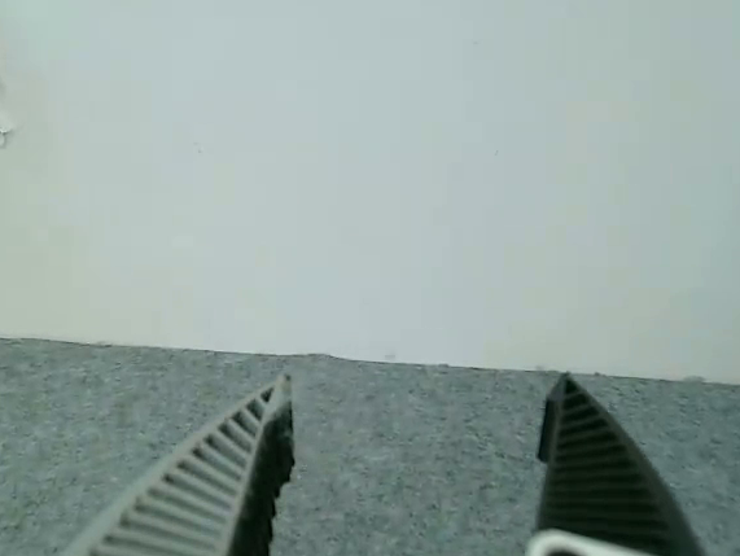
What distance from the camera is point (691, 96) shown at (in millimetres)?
385

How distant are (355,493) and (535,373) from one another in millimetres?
189

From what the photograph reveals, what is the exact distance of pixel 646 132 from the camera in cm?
39.7

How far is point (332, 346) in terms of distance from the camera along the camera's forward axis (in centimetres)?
47.9

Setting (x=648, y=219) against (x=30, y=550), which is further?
(x=648, y=219)

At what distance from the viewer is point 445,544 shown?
1.021 feet

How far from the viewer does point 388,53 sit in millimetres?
390

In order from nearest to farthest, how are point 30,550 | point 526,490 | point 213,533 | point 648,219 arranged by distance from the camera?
1. point 213,533
2. point 30,550
3. point 526,490
4. point 648,219

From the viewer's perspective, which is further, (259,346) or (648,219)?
(259,346)

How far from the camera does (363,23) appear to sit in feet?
1.260

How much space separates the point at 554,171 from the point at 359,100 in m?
0.144

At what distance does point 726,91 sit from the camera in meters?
0.382

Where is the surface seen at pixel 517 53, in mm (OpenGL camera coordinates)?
(95, 144, -383)

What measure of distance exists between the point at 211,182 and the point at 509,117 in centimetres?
21.9

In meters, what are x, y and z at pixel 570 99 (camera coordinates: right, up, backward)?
(0.132, 0.118, -0.392)

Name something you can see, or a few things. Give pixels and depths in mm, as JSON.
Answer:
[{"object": "white wall", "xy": [359, 147], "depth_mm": 416}]

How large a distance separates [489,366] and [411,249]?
11.8 centimetres

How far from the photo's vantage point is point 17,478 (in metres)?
0.343
